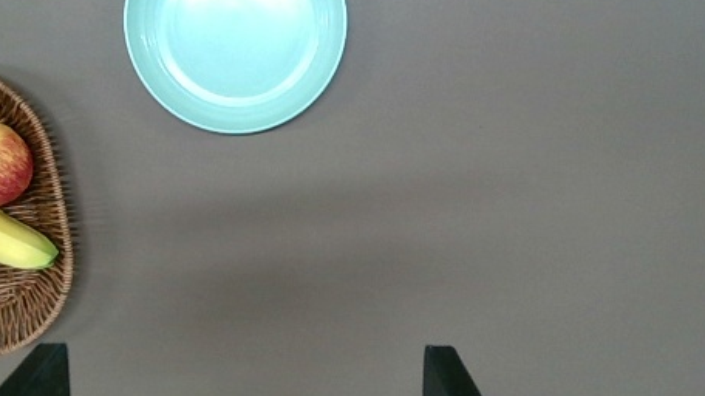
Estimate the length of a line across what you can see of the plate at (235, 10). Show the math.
Physical span: about 19.7 cm
Opposite edges: (124, 20), (345, 20)
Apparent span = 345 - 124 = 221 px
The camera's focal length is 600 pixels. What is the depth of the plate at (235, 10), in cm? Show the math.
Distance from the camera = focal length * physical span / apparent span = 600 * 19.7 / 221 = 53.5 cm
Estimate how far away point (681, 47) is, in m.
0.556
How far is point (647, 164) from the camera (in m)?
0.569
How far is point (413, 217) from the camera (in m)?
0.574
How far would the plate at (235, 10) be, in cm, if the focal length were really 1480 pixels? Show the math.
Distance from the camera = focal length * physical span / apparent span = 1480 * 19.7 / 221 = 131.9 cm
